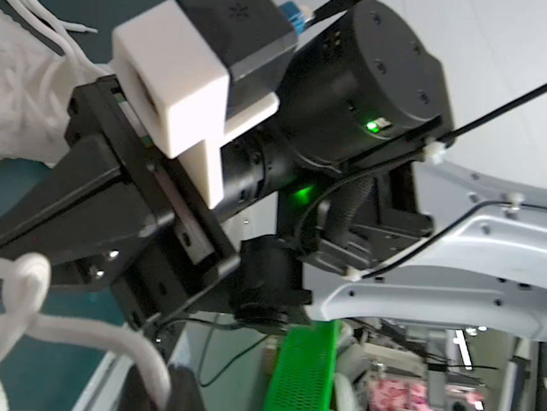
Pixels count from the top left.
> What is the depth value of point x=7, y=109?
18.9 cm
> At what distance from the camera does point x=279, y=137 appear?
20.1 cm
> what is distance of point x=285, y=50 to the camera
12.5 cm
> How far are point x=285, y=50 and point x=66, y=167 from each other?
8.5 cm
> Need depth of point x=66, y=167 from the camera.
14.2 cm
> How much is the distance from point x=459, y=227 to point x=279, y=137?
14.6 cm
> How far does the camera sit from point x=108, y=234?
14.3 cm
